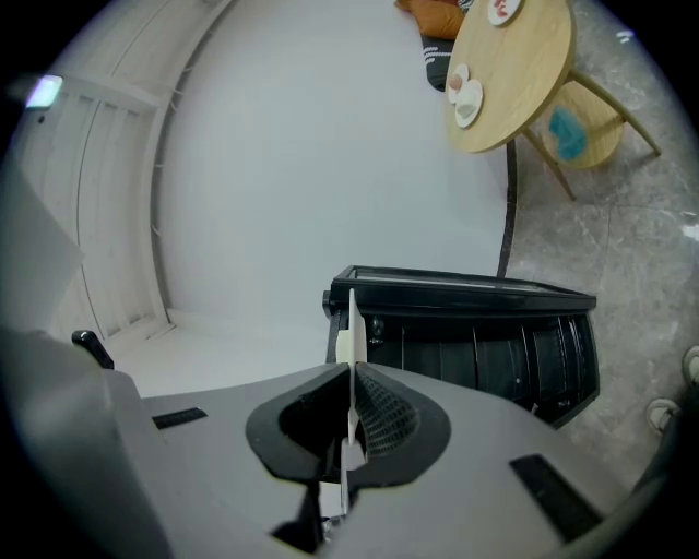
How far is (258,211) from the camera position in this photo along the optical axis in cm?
91.5

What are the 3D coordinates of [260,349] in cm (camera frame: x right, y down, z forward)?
(-67.5, 50.1, 106.1)

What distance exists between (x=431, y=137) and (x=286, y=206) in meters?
0.98

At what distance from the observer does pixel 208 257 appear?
1005 millimetres

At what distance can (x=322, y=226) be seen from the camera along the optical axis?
3.085 feet

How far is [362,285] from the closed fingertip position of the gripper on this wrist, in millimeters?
223

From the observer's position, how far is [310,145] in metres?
0.80

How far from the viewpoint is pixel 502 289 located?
303mm

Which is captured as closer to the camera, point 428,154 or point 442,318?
point 442,318

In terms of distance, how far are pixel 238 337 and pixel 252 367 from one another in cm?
36.8

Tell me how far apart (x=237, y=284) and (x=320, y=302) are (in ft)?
2.09

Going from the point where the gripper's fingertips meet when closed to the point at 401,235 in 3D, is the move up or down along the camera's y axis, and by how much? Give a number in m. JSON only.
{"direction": "up", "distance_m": 0.329}

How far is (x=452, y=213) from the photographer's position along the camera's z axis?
34.76 inches

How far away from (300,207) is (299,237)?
17.8cm

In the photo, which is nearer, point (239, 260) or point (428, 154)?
point (428, 154)

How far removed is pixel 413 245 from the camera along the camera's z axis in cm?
95.8

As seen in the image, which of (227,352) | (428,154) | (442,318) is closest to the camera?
(442,318)

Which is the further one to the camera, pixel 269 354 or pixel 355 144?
pixel 269 354

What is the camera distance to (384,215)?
0.91m

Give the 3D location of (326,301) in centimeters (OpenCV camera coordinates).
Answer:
(-5.5, 4.2, 33.1)

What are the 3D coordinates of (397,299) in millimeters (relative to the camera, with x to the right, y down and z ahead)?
(90, 37, 329)

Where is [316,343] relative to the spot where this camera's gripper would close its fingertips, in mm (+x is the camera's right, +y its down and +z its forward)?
(-262, 402, 1043)

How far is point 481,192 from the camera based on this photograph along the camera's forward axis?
0.82 meters

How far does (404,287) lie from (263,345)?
120.6cm

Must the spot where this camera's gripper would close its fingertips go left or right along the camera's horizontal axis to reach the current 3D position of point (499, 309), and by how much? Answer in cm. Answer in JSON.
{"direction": "right", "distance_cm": 35.5}

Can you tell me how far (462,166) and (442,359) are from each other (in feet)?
3.57

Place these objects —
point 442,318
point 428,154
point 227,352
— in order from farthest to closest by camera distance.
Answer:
point 227,352 → point 428,154 → point 442,318
